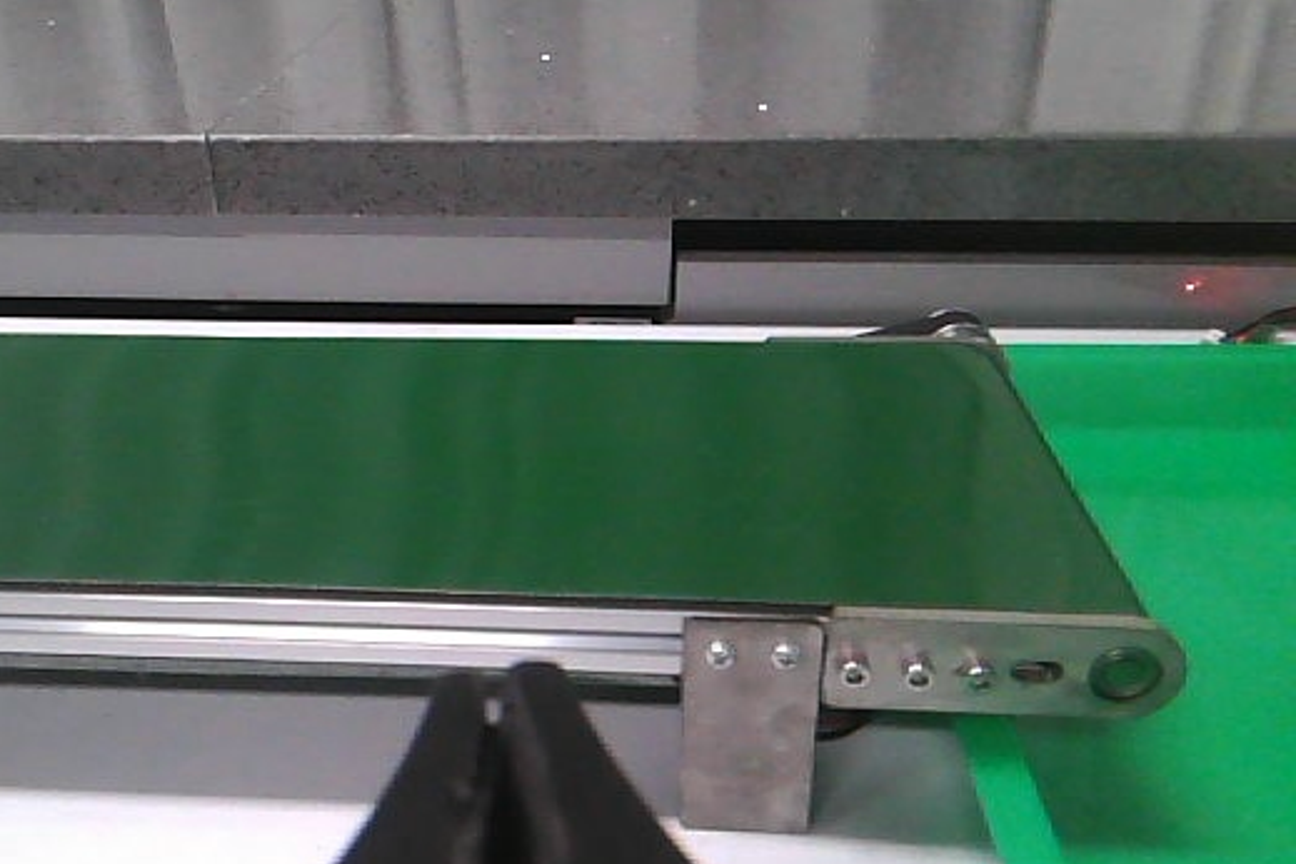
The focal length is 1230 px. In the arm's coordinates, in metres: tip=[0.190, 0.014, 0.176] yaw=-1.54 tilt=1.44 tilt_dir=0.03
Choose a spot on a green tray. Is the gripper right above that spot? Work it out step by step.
Green tray: at (1142, 832)
Going straight down, the gripper lands: below the image
Offset right in the image: about 0.159 m
Offset up in the image: about 0.149 m
Image right, in the arm's axes = (cos(yaw), sin(yaw)) = (cos(-1.54), sin(-1.54)) = (0.031, -1.000)
Image up, in the arm's axes = (-sin(yaw), cos(yaw)) = (1.000, 0.031)
Move = offset right * image right + offset up * image up = 0.159 * (0.031, -1.000) + 0.149 * (1.000, 0.031) = (0.154, -0.154) m
Target = tip + move = (0.190, 0.014) + (0.154, -0.154) = (0.344, -0.140) m
Distance to move = sqrt(0.154^2 + (-0.154)^2) = 0.218 m
Lined up (within 0.02 m)? 0.218 >= 0.02, so no
